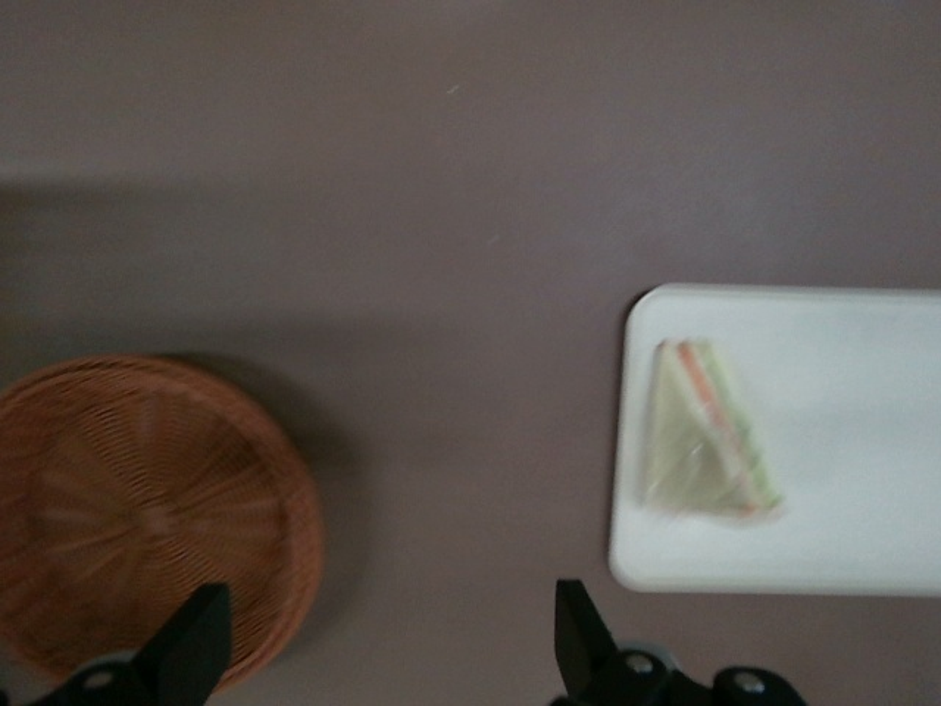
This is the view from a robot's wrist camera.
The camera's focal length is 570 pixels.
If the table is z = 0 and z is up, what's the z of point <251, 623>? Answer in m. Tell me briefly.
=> Point <251, 623> is 0.034m above the table.
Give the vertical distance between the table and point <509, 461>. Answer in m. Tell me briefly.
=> Relative to the table, the height of point <509, 461> is 0.000m.
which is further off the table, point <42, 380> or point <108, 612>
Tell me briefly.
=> The one that's higher is point <42, 380>.
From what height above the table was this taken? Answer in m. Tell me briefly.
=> The lens's height over the table is 0.470m.
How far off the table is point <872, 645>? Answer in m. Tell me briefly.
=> Relative to the table, the height of point <872, 645> is 0.000m.
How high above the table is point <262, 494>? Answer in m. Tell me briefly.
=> Measured up from the table, point <262, 494> is at 0.016m.
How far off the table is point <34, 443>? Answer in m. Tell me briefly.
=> Point <34, 443> is 0.021m above the table.
